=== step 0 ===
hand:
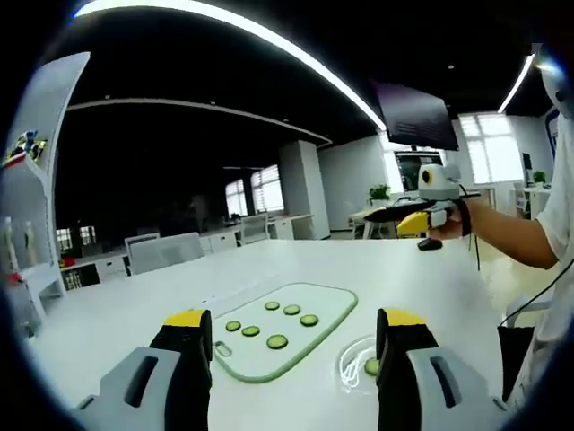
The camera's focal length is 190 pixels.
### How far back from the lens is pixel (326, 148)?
~5.313m

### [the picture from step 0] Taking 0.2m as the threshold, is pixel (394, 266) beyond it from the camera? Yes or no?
Yes

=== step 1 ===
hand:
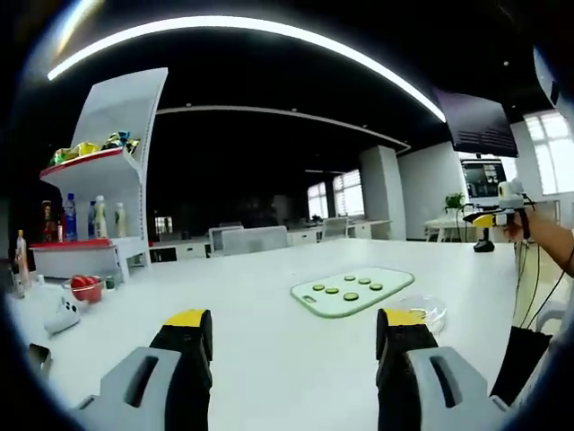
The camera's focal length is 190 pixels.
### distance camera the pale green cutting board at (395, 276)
~0.421m

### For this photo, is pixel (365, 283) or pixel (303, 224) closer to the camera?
Pixel (365, 283)

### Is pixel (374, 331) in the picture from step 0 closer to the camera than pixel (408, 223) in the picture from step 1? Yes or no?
Yes

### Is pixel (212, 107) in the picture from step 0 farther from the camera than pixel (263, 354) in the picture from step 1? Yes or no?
Yes

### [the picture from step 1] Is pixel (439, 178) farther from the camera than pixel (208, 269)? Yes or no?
Yes

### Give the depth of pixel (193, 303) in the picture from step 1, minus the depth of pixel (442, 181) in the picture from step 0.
0.135m

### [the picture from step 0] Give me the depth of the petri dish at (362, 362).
~0.175m

